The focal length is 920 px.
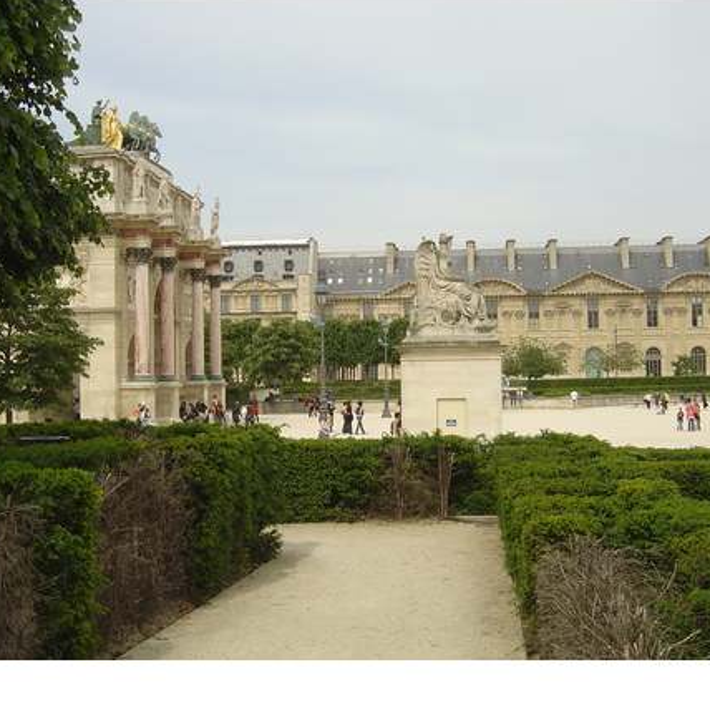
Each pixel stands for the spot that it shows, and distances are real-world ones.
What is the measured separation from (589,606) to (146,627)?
4.27 metres

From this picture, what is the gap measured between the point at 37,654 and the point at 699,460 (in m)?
9.36

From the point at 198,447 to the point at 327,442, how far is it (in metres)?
5.20

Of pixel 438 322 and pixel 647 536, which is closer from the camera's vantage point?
pixel 647 536

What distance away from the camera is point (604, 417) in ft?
142

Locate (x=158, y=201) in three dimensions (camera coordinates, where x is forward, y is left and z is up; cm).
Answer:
(3952, 851, 664)

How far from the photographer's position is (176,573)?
8.89 meters

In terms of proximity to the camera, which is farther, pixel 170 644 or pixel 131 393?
pixel 131 393

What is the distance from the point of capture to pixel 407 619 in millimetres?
8399

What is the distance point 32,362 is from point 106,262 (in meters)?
9.66

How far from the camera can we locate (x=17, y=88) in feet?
28.5

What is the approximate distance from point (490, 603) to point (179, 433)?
16.0 ft

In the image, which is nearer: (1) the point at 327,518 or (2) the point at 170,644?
(2) the point at 170,644

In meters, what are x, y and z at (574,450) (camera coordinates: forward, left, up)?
(13.66, -3.25, -1.41)

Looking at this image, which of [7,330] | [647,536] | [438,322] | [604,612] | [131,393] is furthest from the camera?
[131,393]

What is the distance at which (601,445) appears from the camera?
1431 cm

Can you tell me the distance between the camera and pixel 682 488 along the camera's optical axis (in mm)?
12055

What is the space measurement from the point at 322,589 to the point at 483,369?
8.35 m

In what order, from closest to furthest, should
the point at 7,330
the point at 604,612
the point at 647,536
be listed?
1. the point at 604,612
2. the point at 647,536
3. the point at 7,330

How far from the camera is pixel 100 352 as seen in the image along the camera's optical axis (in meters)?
36.3

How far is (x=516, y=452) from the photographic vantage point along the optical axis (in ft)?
44.8

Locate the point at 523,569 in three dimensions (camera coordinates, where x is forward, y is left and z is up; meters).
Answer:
(7.43, -1.35, -1.72)

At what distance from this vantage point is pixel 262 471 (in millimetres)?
11551
